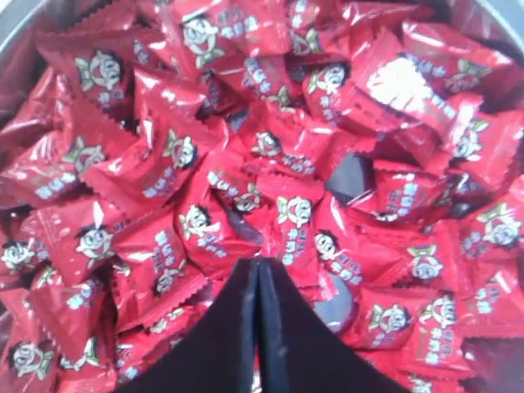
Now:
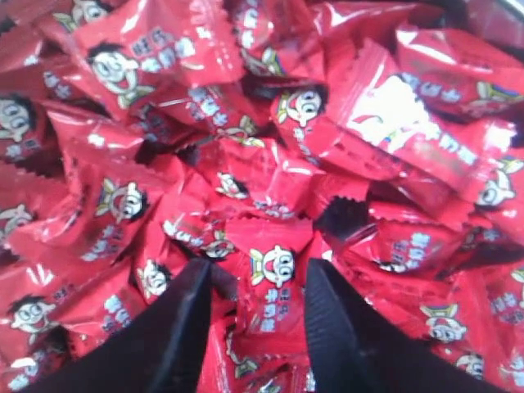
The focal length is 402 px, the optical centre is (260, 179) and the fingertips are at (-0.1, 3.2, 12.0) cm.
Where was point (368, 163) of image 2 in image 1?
[378, 119]
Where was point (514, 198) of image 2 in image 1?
[481, 150]
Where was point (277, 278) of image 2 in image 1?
[298, 220]
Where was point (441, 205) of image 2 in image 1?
[429, 156]
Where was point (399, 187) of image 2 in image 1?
[399, 139]
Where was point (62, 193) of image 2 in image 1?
[130, 141]
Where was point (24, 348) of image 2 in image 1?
[82, 273]
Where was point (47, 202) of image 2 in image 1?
[118, 147]
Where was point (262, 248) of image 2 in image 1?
[286, 196]
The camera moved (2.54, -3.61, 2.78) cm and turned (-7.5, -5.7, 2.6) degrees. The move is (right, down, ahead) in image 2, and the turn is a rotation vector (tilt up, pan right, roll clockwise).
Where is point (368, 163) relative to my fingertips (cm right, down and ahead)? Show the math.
In image 1: (378, 119)
Lens distortion: small
Corrected for the turn = (378, 119) rotated by (7.5, 5.7, -2.6) degrees = (423, 54)
Shift in y = 54 - 163 = -109 px
Pixels from centre = 54 - 179 = -125 px
Depth = (focal length * move down - pixels from centre * move ahead) / shift = (402 * (-3.61) - (-125) * 2.78) / (-109) = (-1451.22 - (-347.5)) / (-109) = -1103.72 / (-109) = 10.1 cm
Right of the camera = (x - centre x) * depth / focal length = (368 - 260) * 10.1 / 402 = 2.7 cm
Down from the camera = (y - centre y) * depth / focal length = (163 - 179) * 10.1 / 402 = -0.4 cm
From the fingertips = (right, down, depth) - fingertips = (2.7, -0.4, 10.1) - (-0.1, 3.2, 12.0) = (2.8, -3.6, -1.9) cm
Would closing now pinch that exact spot? no
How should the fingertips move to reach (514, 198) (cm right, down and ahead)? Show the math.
In image 1: (481, 150)
Lens distortion: small
Corrected for the turn = (481, 150) rotated by (7.5, 5.7, -2.6) degrees = (539, 81)
Shift in y = 81 - 198 = -117 px
Pixels from centre = 81 - 179 = -98 px
Depth = (focal length * move down - pixels from centre * move ahead) / shift = (402 * (-3.61) - (-98) * 2.78) / (-117) = (-1451.22 - (-272.44)) / (-117) = -1178.78 / (-117) = 10.1 cm
Right of the camera = (x - centre x) * depth / focal length = (514 - 260) * 10.1 / 402 = 6.4 cm
Down from the camera = (y - centre y) * depth / focal length = (198 - 179) * 10.1 / 402 = 0.5 cm
From the fingertips = (right, down, depth) - fingertips = (6.4, 0.5, 10.1) - (-0.1, 3.2, 12.0) = (6.5, -2.7, -1.9) cm
Would closing now pinch that exact spot? no
